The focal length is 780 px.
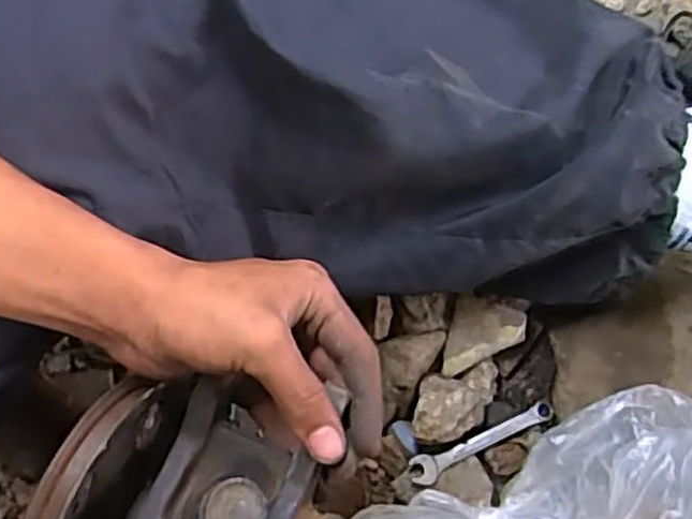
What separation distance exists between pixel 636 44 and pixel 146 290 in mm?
285

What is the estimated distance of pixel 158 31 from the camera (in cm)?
39.5

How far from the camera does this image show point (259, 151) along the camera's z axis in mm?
437

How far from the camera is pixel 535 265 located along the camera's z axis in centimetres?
46.1

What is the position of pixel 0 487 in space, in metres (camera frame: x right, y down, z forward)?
(-0.218, 0.144, 0.489)

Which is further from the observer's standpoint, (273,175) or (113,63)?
(273,175)

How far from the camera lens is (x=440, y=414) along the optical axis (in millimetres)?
471

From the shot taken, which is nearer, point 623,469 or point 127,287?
point 127,287

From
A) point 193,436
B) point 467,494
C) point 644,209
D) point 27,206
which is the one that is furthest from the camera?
point 467,494

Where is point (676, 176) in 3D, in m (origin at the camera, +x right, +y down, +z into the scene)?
(0.169, -0.043, 0.404)

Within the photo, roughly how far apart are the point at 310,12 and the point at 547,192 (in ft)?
0.50

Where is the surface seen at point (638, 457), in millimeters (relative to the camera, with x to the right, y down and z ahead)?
(153, 104, 414)

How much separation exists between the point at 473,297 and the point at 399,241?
0.08 meters

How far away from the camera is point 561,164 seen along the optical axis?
409 mm

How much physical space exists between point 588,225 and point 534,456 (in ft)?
0.45

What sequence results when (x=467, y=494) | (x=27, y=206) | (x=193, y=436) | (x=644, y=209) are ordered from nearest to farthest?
1. (x=27, y=206)
2. (x=193, y=436)
3. (x=644, y=209)
4. (x=467, y=494)

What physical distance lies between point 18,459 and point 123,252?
23.1cm

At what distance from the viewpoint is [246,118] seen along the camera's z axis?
429 millimetres

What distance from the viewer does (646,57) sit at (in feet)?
1.36

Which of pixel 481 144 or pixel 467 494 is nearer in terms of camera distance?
pixel 481 144

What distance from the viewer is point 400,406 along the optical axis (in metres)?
0.50

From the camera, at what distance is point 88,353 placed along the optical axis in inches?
20.39

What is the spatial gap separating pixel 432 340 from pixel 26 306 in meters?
0.25
